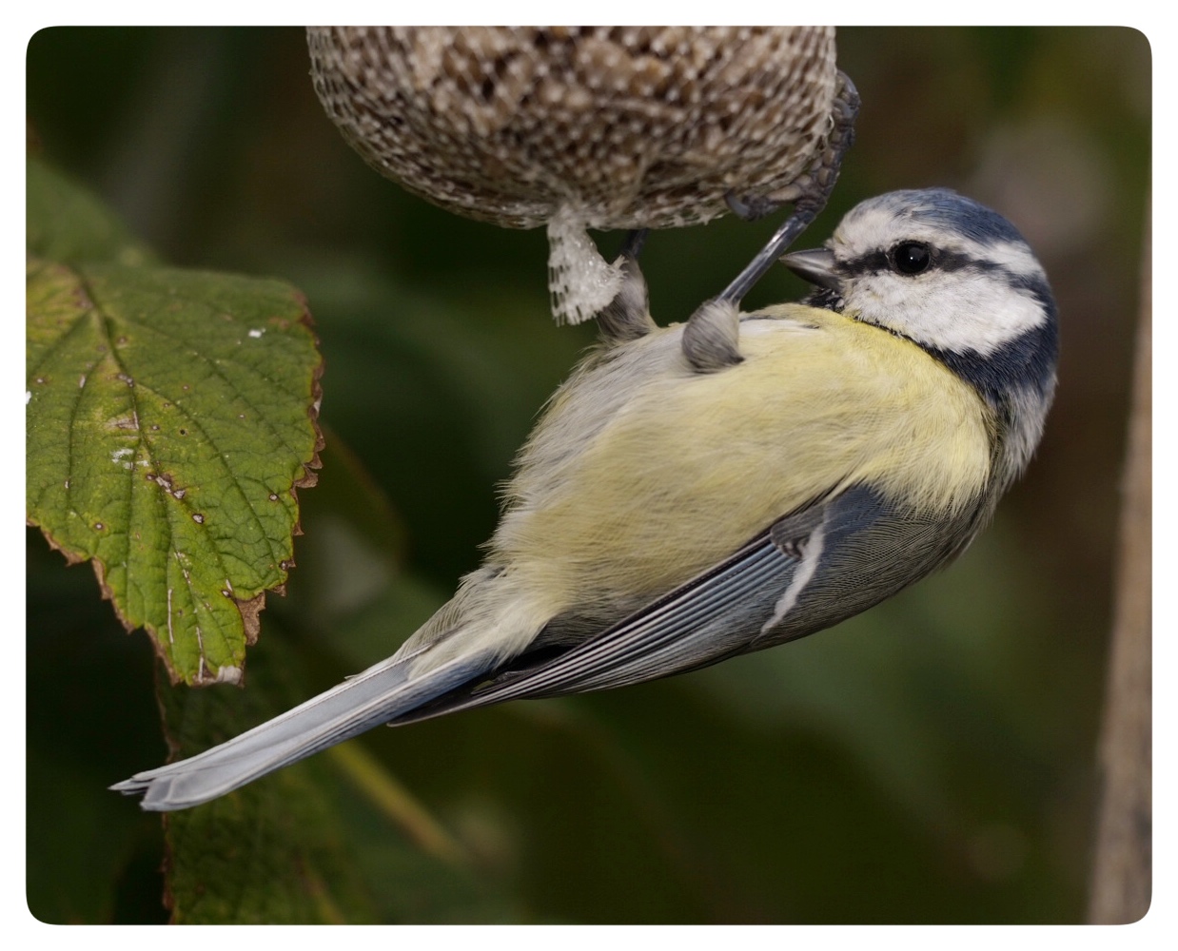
gripper aperture needed for the blue tit at <728, 478>?
Answer: 4 cm
The blue tit at <728, 478>, length end to end?
Answer: 11 cm
How far does the blue tit at <728, 478> lie from the point of view of this shot?
Answer: 19 cm
